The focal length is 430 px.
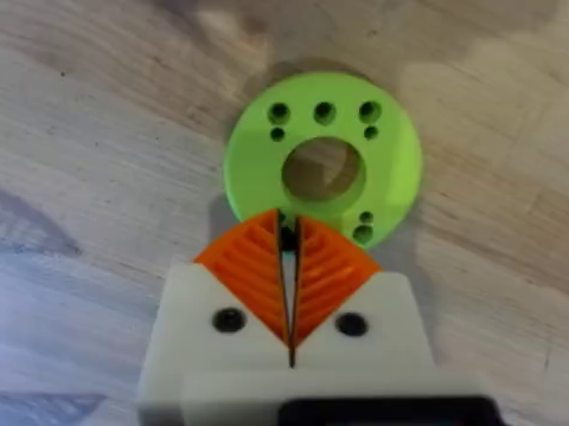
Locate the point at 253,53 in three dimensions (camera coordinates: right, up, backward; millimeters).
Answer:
(-14, 71, -191)

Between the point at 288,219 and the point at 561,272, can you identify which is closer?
the point at 288,219

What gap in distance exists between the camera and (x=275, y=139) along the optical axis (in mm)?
190

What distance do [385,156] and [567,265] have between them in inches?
5.21

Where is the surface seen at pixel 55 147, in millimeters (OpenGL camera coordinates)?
(-108, 31, -204)

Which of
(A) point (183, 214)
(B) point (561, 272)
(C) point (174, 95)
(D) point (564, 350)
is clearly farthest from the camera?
(D) point (564, 350)

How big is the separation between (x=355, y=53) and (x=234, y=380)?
14.6 centimetres

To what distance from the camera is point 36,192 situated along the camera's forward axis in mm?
213

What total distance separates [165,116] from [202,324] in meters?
0.10

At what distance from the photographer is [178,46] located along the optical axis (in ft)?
0.62

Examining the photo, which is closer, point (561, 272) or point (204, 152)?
point (204, 152)

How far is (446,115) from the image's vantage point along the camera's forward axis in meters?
0.20

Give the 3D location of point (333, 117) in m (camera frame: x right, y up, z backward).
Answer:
(0.021, 0.041, -0.184)

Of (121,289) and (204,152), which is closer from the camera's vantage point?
(204,152)

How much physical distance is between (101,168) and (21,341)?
0.12 metres

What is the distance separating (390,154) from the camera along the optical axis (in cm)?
19.0

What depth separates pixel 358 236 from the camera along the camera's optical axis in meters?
0.21

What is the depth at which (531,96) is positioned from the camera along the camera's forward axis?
20.2 centimetres

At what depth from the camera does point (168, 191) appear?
21.4cm

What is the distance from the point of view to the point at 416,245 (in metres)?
0.23

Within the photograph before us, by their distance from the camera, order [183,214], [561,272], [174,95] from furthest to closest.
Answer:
[561,272]
[183,214]
[174,95]

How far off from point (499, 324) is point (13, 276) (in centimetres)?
27.2

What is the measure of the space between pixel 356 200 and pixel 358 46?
69 millimetres
